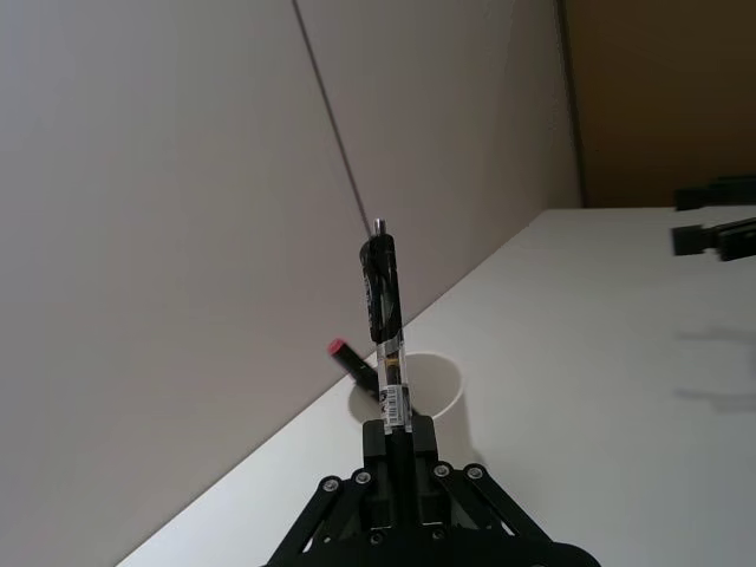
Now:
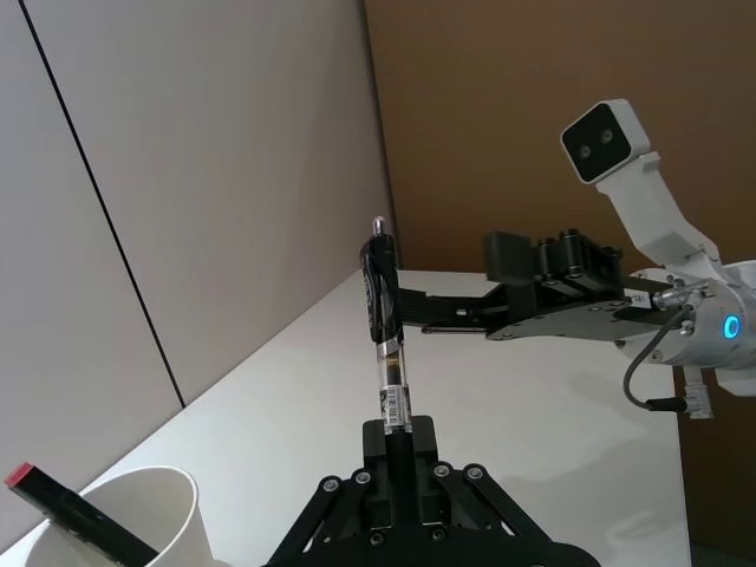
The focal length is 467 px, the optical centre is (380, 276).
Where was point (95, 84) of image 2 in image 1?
[330, 50]
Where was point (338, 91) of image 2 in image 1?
[521, 29]
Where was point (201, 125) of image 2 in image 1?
[406, 77]
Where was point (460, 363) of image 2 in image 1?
[665, 293]
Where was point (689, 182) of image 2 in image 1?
out of view
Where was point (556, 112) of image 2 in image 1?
out of view
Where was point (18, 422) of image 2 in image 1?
[292, 327]
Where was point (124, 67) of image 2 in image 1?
[350, 32]
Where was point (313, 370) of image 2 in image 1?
[510, 300]
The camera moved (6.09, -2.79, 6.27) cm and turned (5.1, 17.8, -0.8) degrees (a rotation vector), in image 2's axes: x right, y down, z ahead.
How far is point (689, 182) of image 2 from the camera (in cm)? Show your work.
In image 1: out of view, so can't triangulate
Estimated depth ≈ 69.3 cm
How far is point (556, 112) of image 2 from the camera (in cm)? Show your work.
In image 1: out of view, so can't triangulate
Estimated depth ≈ 74.7 cm
